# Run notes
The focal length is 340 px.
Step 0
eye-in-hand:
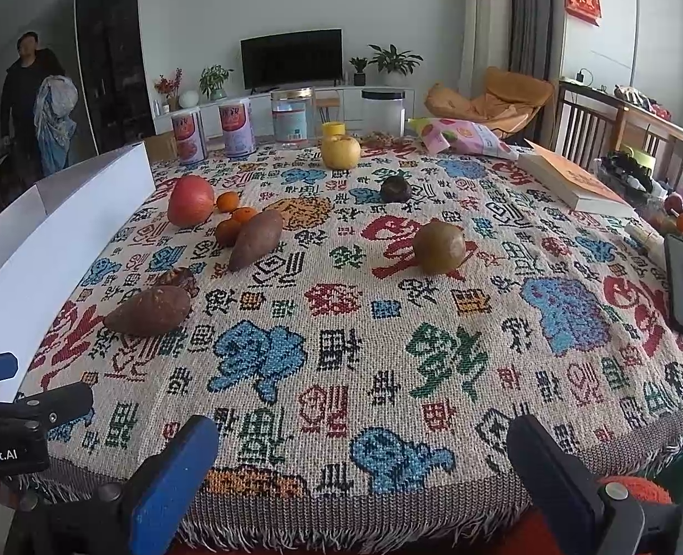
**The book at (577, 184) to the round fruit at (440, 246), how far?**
13 inches.

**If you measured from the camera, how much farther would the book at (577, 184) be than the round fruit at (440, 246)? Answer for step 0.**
6 inches.

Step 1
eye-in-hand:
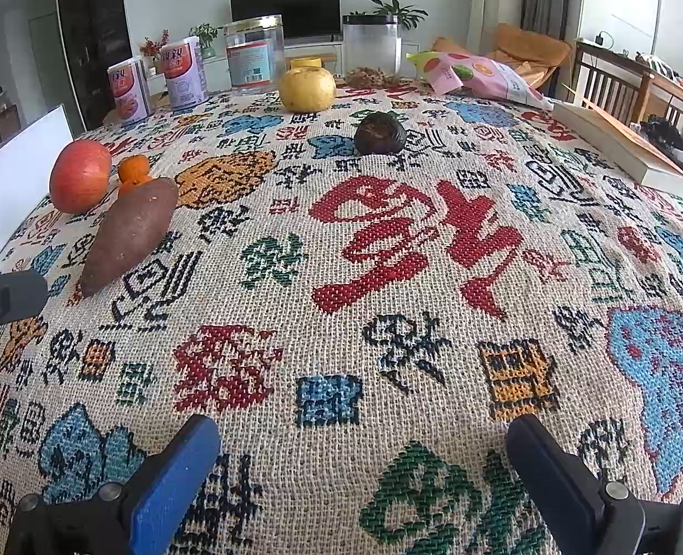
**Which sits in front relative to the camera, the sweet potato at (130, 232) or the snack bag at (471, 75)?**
The sweet potato.

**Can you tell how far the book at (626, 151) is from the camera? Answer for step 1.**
10 inches.

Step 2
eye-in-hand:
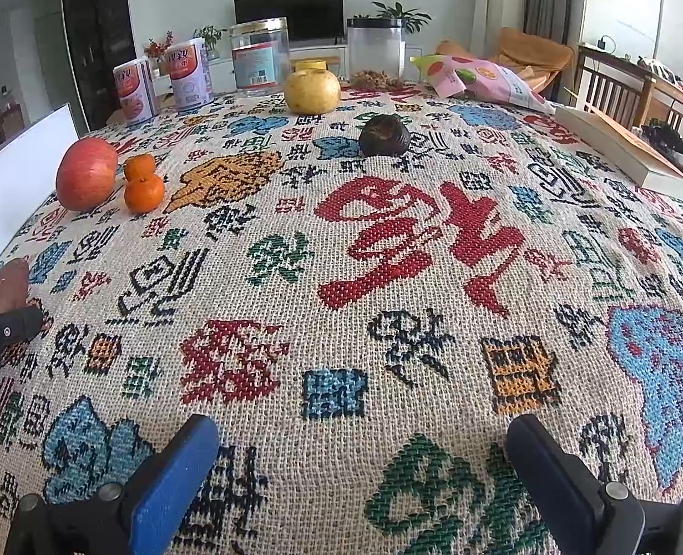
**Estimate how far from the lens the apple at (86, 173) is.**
9 inches.

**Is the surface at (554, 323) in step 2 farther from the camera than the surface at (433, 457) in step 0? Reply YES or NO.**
NO.

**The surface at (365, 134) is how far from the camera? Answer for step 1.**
10 inches.

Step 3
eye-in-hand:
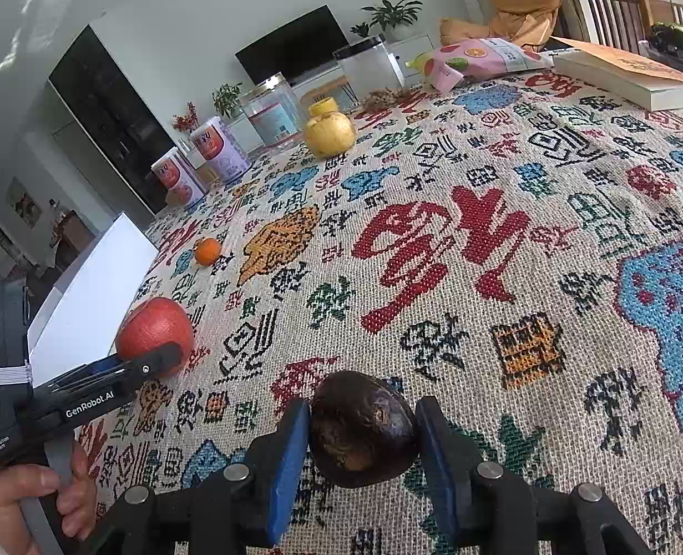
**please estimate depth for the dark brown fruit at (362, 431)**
4 inches.

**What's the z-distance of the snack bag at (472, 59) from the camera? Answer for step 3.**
15 inches.

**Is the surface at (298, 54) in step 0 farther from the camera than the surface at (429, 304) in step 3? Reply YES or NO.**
YES.

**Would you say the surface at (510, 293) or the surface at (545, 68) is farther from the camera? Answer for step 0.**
The surface at (545, 68).

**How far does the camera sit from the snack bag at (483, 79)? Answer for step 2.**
15 inches.

